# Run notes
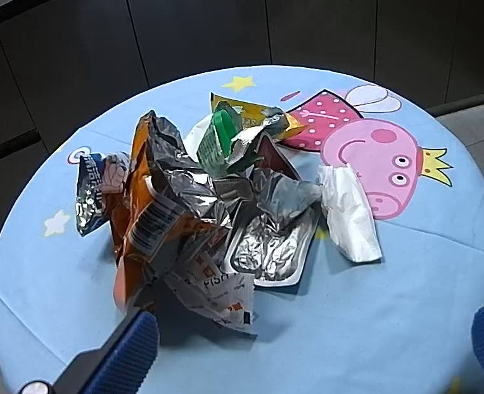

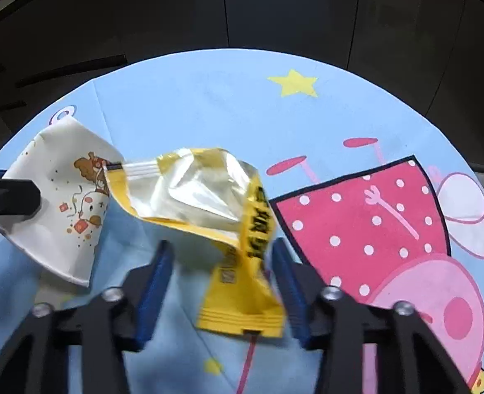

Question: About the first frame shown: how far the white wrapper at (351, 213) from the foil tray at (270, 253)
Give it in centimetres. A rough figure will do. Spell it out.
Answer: Eight centimetres

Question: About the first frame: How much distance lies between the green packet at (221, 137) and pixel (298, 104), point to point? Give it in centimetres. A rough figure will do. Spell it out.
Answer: Twenty centimetres

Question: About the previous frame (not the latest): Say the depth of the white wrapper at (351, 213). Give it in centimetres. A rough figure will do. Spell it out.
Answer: Thirty-three centimetres

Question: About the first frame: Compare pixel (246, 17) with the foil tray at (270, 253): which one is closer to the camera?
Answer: The foil tray at (270, 253)

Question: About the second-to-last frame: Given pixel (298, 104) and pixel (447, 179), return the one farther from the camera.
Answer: Pixel (298, 104)

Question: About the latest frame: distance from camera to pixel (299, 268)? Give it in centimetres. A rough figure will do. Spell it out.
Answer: Ten centimetres

